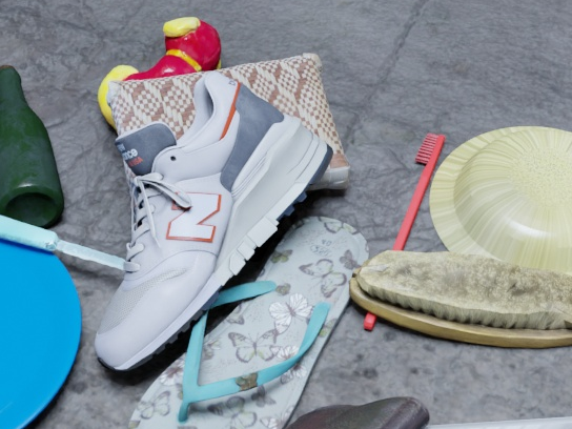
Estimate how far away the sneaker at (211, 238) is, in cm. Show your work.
Edge pixels: (300, 119), (95, 354)
Actual span parallel to the image plane ~ 22.9 cm
Apparent span = sqrt((300 - 95)**2 + (354 - 119)**2) = 312 px
Focal length ~ 960 px
Depth = focal length * actual span / apparent span = 960 * 22.9 / 312 = 70.5 cm
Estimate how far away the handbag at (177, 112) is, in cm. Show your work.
Edge pixels: (118, 135), (328, 103)
Actual span parallel to the image plane ~ 17.6 cm
Apparent span = sqrt((328 - 118)**2 + (135 - 103)**2) = 212 px
Depth = focal length * actual span / apparent span = 960 * 17.6 / 212 = 79.7 cm
